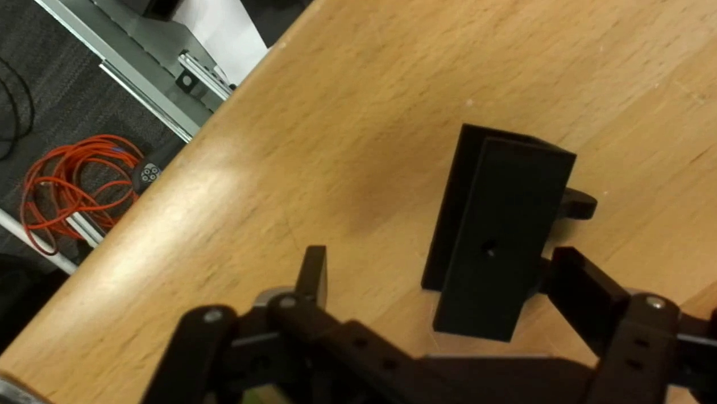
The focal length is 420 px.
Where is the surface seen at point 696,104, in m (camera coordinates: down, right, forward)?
(-0.039, 0.136, 0.167)

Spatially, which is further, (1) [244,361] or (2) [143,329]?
(2) [143,329]

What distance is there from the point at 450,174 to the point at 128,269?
5.90 inches

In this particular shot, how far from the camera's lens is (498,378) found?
0.089 m

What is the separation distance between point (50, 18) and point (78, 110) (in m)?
0.221

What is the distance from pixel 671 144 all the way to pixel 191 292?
8.63 inches

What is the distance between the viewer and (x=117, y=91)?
108.7 centimetres

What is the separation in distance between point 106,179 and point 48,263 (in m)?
0.328

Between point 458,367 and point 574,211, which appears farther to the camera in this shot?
point 574,211

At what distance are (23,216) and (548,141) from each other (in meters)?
1.394

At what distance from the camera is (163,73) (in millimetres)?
382

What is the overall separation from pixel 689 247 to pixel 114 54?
15.76 inches

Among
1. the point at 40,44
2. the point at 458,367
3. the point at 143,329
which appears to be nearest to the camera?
the point at 458,367

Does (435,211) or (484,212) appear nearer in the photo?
(484,212)

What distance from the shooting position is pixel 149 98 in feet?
1.181

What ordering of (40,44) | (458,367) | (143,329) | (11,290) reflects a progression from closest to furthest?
(458,367)
(143,329)
(40,44)
(11,290)

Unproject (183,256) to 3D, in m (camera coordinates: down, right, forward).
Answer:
(0.025, -0.079, 0.189)

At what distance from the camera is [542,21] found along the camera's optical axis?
15.7cm

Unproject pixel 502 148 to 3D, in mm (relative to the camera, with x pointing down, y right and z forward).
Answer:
(-18, 47, 137)

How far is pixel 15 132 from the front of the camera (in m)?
1.116

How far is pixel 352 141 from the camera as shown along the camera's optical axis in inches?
6.77

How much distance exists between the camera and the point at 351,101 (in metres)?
0.167

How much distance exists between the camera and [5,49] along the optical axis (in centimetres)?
105.2
